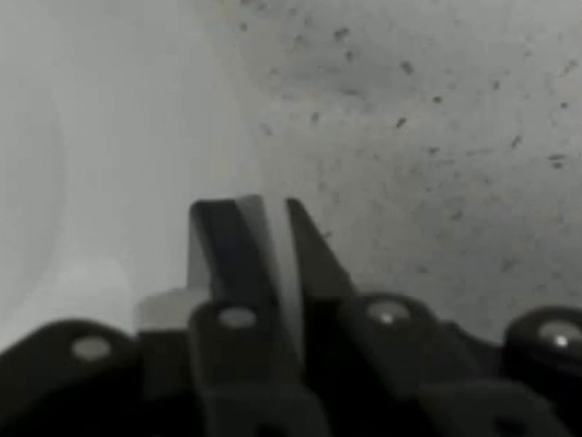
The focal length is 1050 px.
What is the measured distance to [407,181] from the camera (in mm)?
244

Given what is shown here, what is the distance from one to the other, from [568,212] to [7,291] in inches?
4.93

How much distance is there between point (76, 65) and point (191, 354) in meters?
0.106

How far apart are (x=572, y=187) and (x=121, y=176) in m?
0.099

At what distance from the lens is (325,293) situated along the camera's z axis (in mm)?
138

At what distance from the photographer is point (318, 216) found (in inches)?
9.64

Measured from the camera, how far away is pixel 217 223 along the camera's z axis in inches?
6.00

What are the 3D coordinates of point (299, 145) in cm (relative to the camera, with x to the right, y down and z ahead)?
(0.1, -1.6, 23.9)

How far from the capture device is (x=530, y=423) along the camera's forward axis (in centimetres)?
10.3

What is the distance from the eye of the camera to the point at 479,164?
244mm

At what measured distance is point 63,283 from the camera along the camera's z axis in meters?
0.231

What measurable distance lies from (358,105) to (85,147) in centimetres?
6.1

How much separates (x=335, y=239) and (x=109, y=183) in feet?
0.184

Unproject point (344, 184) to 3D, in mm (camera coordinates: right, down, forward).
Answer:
(11, -8, 243)

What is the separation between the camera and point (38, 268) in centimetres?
23.3

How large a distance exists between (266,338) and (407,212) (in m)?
0.127

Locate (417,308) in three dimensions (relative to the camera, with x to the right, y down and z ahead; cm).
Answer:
(1.5, 1.1, 13.4)

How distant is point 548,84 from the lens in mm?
239
